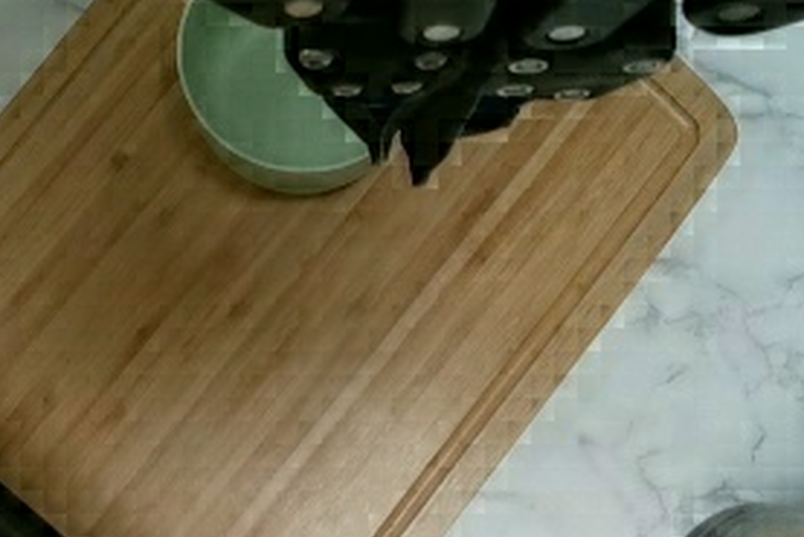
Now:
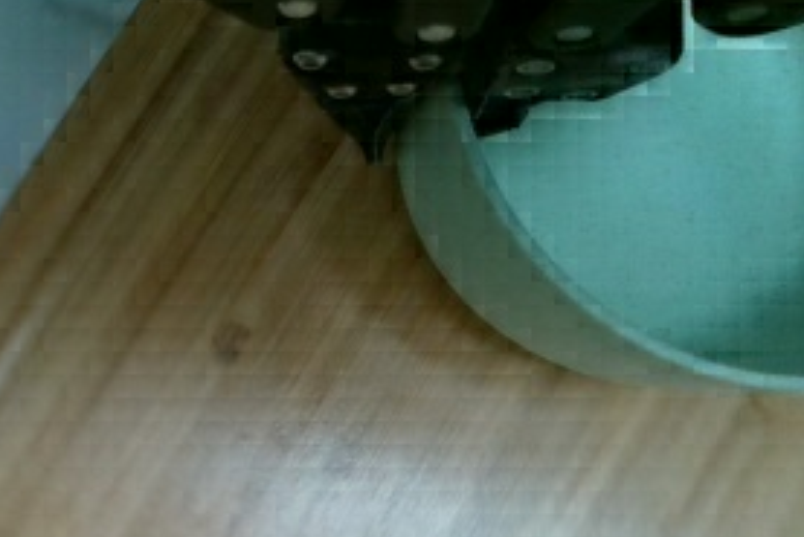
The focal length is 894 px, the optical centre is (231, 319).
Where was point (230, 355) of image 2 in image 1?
[118, 166]
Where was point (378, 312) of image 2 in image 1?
[190, 153]
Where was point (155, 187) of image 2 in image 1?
[92, 86]
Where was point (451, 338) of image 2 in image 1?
[222, 168]
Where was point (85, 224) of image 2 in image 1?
[57, 101]
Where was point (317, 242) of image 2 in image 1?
[165, 118]
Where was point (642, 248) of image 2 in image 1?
[307, 129]
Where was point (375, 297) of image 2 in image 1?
[189, 146]
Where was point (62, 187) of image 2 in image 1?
[48, 82]
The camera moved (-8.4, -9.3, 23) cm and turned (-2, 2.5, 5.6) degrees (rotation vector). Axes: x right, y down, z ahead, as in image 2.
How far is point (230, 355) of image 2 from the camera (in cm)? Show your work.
Match in image 1: (118, 166)
Lens distortion: small
Corrected for the turn = (118, 166) rotated by (2, -2.5, -5.6) degrees = (61, 146)
Shift in y = 146 - 355 = -209 px
Pixels from centre = 146 - 319 = -173 px
Depth = (focal length * move down - pixels from centre * move ahead) / shift = (894 * (-9.3) - (-173) * 23) / (-209) = (-8314.2 - (-3979)) / (-209) = -4335.2 / (-209) = 20.7 cm
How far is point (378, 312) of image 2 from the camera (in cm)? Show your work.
Match in image 1: (190, 153)
Lens distortion: small
Corrected for the turn = (190, 153) rotated by (2, -2.5, -5.6) degrees = (133, 127)
Shift in x = 133 - 378 = -245 px
Pixels from centre = 133 - 231 = -98 px
Depth = (focal length * move right - pixels from centre * move ahead) / shift = (894 * (-8.4) - (-98) * 23) / (-245) = (-7509.6 - (-2254)) / (-245) = -5255.6 / (-245) = 21.5 cm
